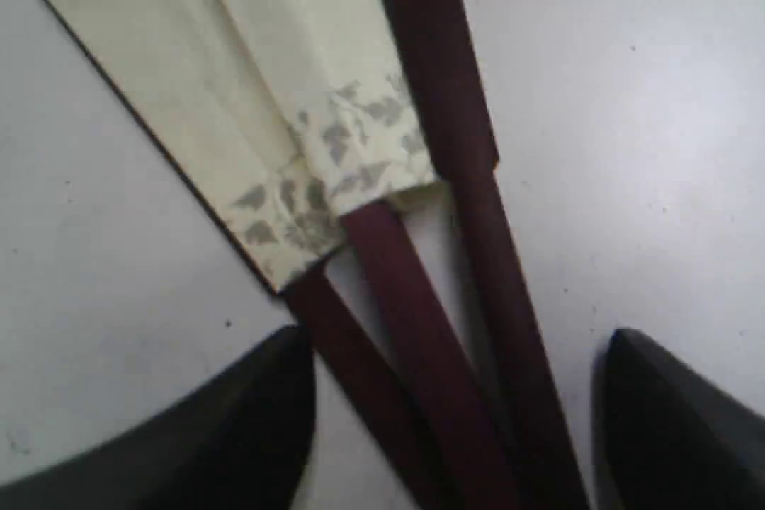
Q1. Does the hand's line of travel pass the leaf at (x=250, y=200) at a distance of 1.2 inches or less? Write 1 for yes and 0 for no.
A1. 0

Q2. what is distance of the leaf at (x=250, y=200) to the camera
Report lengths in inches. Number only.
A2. 5.8

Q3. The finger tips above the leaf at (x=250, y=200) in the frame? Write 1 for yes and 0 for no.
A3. 0

